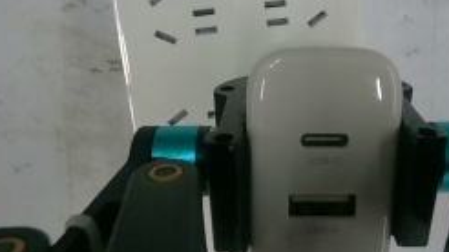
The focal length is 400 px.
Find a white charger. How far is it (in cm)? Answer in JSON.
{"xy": [323, 99], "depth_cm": 8.8}
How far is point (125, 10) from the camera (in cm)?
13.5
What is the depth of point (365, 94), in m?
0.087
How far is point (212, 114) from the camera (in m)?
0.141
